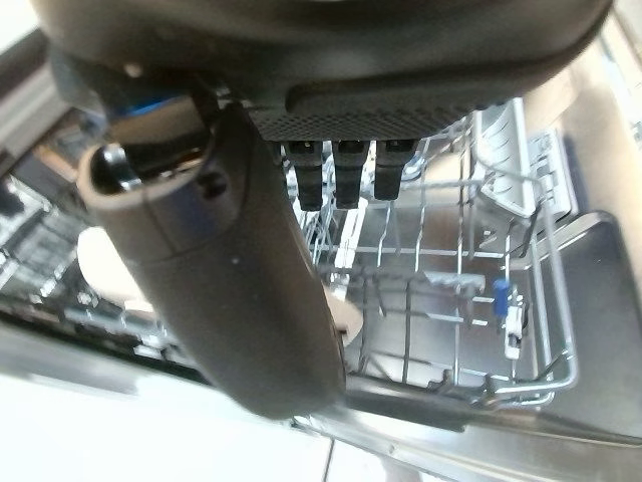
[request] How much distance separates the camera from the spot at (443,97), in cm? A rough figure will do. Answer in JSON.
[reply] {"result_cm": 6}
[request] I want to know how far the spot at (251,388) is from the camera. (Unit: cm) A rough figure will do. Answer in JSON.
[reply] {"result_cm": 8}
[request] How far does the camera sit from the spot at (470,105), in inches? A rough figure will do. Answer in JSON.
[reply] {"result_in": 3}
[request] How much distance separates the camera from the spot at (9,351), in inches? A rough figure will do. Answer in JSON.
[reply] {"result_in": 7}
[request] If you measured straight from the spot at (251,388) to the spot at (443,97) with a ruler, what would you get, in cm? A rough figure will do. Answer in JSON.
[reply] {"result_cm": 8}
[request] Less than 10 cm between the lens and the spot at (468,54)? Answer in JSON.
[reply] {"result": true}
